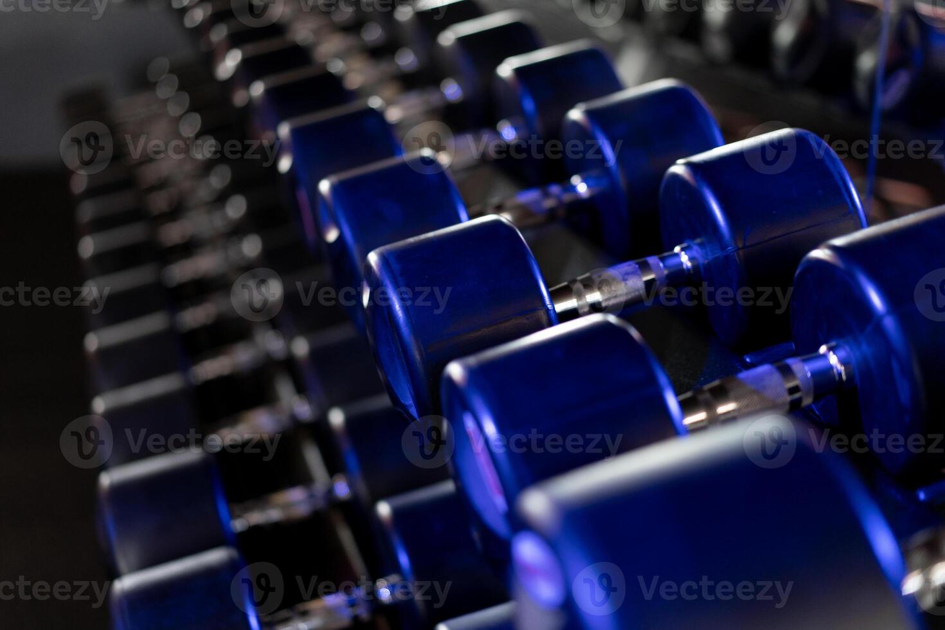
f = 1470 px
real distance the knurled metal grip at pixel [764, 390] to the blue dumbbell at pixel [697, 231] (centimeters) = 14.4
